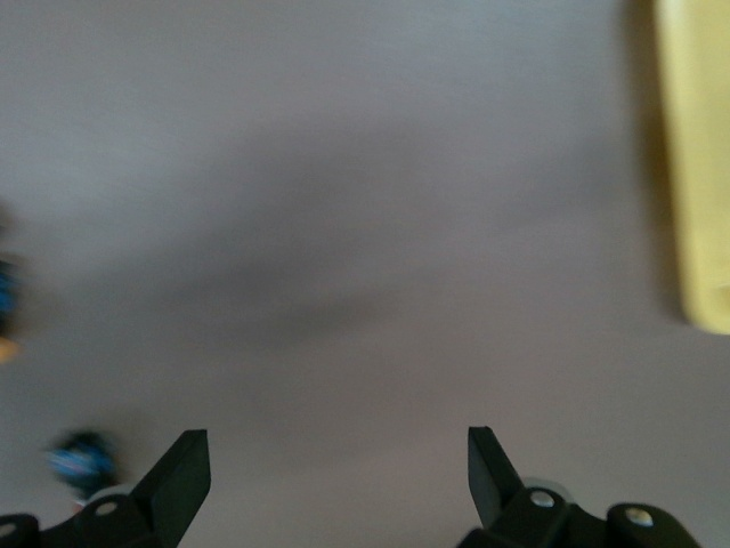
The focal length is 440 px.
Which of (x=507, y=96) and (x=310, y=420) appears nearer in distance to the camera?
(x=507, y=96)

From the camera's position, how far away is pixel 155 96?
29.4cm

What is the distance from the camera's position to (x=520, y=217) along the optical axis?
1.034 ft

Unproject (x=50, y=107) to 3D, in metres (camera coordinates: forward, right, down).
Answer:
(0.300, -0.217, -0.115)

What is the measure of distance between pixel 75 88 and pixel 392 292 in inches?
10.29

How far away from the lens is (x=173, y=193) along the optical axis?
320 millimetres

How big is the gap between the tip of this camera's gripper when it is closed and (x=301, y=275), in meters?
0.19

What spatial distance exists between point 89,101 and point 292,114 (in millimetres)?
139

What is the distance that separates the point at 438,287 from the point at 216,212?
175mm

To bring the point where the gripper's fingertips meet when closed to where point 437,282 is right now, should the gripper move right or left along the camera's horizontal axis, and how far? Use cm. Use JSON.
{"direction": "right", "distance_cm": 6.4}

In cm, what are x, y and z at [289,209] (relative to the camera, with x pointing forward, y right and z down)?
(32.1, -5.7, -4.8)

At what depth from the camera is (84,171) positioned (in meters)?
0.32

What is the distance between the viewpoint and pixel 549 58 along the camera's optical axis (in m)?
0.27

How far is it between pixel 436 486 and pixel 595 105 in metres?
0.35

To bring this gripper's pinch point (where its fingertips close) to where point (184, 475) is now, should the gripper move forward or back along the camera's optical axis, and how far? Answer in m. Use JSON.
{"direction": "back", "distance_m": 0.034}

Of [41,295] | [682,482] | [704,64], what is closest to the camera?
[704,64]

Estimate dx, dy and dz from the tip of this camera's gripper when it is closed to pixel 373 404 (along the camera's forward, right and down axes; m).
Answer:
(0.222, 0.016, 0.053)

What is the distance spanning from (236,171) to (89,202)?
0.12 metres

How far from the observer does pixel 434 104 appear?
0.946 ft

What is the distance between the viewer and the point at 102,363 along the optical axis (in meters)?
0.38

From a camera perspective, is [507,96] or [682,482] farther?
[682,482]

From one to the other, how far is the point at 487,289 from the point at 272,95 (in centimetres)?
20.8

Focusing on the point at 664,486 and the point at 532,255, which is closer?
the point at 532,255

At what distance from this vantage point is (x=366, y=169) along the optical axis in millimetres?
307

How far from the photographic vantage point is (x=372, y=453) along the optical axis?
0.41m

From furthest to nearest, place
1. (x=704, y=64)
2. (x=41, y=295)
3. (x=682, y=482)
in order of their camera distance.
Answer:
(x=682, y=482) → (x=41, y=295) → (x=704, y=64)

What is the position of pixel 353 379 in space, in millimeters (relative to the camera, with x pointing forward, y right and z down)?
(377, -13, 88)
